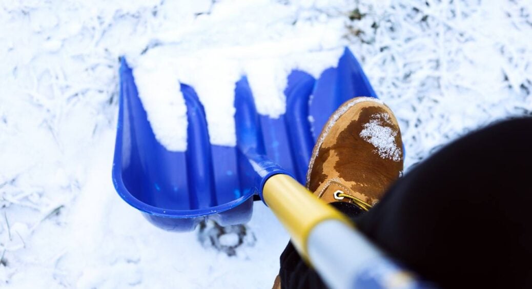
What is the distance between the camera and the shovel blade scoop at (223,165)? Answer in a sentence. -> The shovel blade scoop at (223,165) lies at roughly 81.3 cm from the camera.
Which sits further from the lens, the brown leather boot at (356,153) or the point at (409,245)? Answer in a sentence. -> Depth comparison of the point at (409,245) and the brown leather boot at (356,153): the farther is the brown leather boot at (356,153).
Need depth of the point at (175,151) from the camera. Answer in a sentence. -> The photo places the point at (175,151) at a depth of 80.5 cm.
Are the camera and the point at (45,160) more than 200 cm apart? -> No.
Give the depth of the point at (490,110) relative to the camera. Answer in a sentence. -> The camera is separated from the point at (490,110) by 91.1 cm.
